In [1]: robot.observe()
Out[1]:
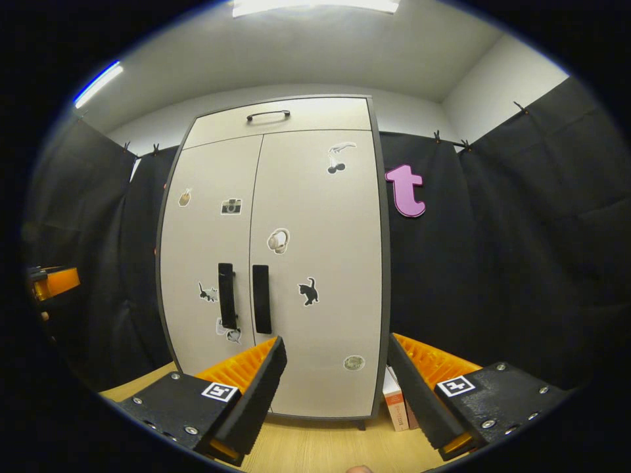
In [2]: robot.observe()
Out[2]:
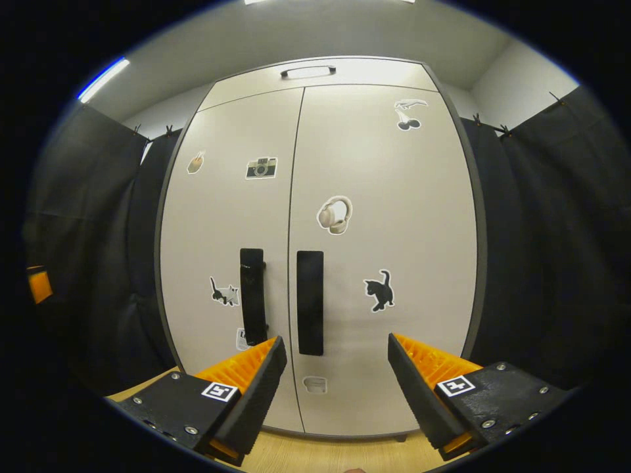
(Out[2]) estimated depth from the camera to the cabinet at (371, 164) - 27.0 cm
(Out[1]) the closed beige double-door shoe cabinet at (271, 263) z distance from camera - 40.1 cm
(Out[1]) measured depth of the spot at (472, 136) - 124.1 cm
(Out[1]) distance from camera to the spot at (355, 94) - 49.5 cm
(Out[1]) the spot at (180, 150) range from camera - 48.9 cm
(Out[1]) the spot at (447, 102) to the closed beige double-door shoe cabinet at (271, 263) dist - 247.0 cm
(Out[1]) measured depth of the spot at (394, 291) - 88.6 cm
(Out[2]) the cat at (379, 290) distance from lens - 24.7 cm
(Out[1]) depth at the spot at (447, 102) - 146.3 cm
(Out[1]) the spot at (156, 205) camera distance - 83.7 cm
